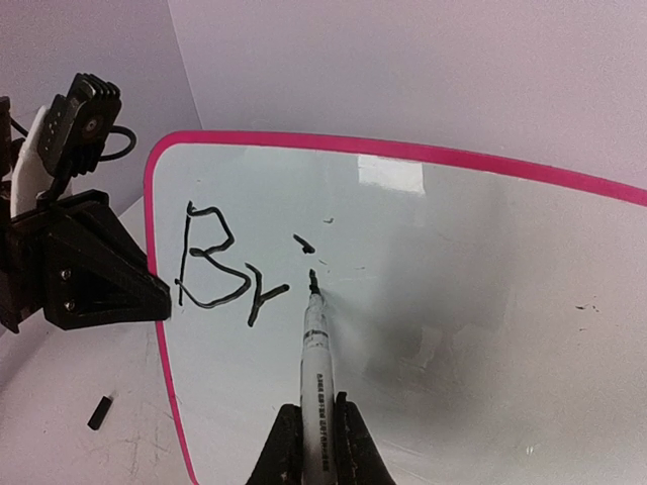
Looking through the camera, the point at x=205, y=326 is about 0.165 metres away.
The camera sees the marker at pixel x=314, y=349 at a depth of 0.104 metres.
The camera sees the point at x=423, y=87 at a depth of 0.456 metres.
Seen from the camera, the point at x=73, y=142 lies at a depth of 0.143 metres.
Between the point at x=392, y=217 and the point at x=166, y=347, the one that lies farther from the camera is the point at x=166, y=347.
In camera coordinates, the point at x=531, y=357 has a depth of 0.109 metres.
